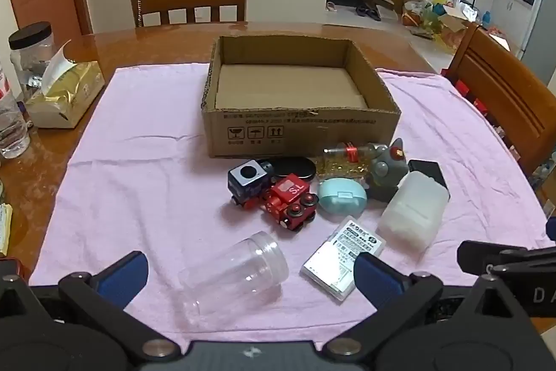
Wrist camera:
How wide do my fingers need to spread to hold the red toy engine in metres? About 0.050 m
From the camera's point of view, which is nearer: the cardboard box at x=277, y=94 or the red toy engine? The red toy engine
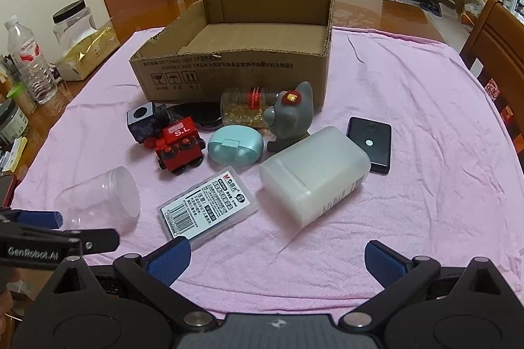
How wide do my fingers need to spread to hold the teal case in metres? About 0.058 m
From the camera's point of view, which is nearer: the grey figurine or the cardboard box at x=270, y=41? The grey figurine
